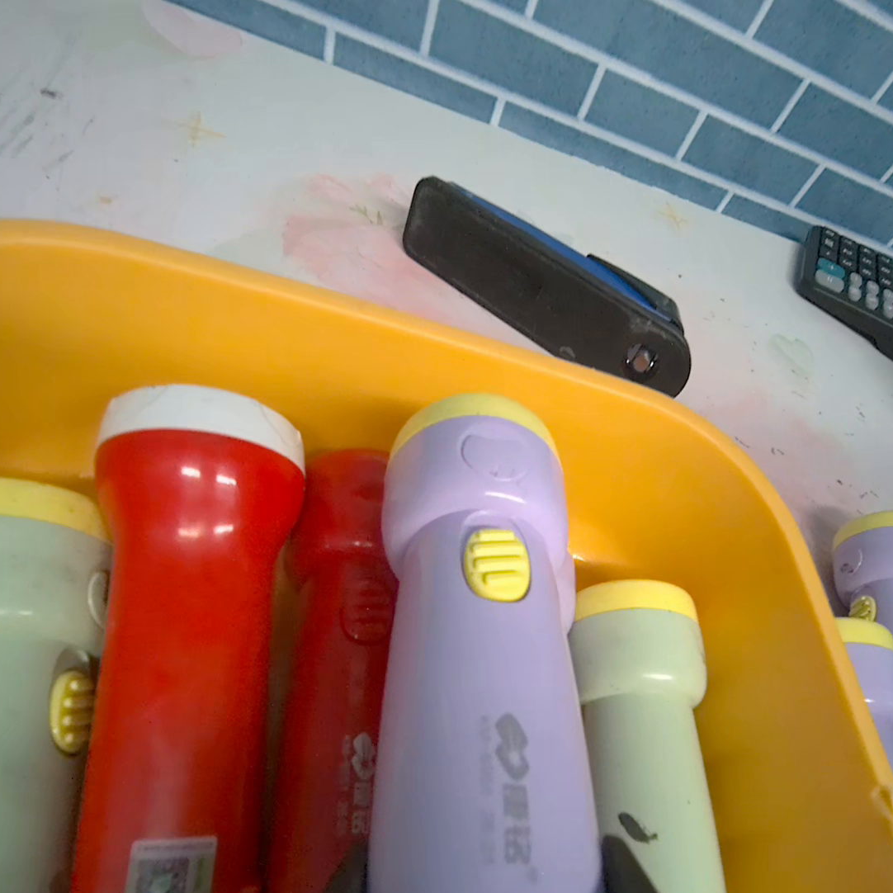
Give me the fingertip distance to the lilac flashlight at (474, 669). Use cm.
2.9 cm
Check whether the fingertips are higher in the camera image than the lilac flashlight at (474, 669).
no
